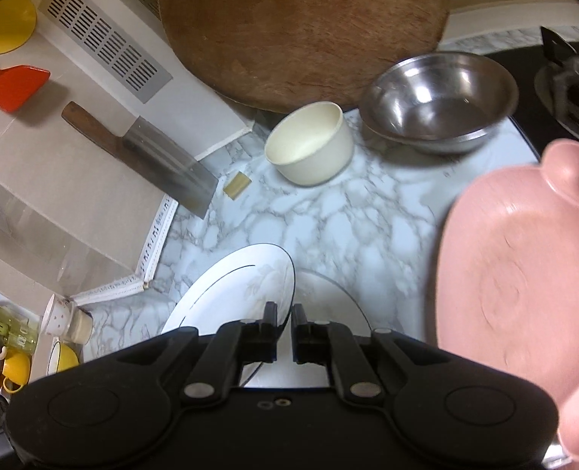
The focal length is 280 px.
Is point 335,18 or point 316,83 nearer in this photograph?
point 335,18

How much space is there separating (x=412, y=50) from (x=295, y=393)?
41.7 cm

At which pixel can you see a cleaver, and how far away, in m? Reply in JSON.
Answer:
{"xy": [157, 152], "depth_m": 0.408}

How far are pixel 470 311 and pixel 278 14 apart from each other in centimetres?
37.0

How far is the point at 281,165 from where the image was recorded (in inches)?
12.50

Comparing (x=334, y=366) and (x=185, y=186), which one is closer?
(x=334, y=366)

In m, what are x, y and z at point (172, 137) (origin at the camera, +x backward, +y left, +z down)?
(-0.446, 0.205, -0.173)

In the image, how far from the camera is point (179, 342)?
7.7 centimetres

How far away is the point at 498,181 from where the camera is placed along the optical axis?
0.183m

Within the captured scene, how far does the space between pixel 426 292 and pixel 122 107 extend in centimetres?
50.6

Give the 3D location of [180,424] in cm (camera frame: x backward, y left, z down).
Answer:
(-4.3, 2.1, 3.7)

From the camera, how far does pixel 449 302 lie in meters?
0.172

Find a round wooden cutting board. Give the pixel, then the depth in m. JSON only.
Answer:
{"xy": [301, 35], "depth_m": 0.294}

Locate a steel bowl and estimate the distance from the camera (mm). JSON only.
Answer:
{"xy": [437, 99], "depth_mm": 299}

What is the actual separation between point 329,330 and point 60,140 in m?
0.414

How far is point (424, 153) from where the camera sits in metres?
0.281

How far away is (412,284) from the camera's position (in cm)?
22.0

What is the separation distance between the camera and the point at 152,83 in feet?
1.168

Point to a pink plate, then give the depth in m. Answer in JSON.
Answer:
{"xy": [509, 274], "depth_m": 0.166}

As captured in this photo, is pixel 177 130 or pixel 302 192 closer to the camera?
pixel 302 192

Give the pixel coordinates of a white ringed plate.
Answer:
[229, 289]

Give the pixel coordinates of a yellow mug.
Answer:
(17,368)

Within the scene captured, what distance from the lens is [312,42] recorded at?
30.3 centimetres
